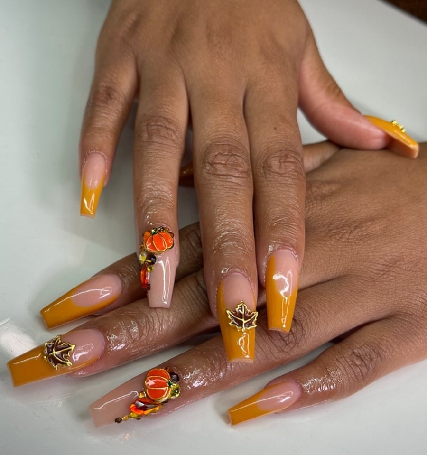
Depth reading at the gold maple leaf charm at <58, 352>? 24.1 cm
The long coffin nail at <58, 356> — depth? 24.0 cm
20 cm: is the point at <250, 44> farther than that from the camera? yes
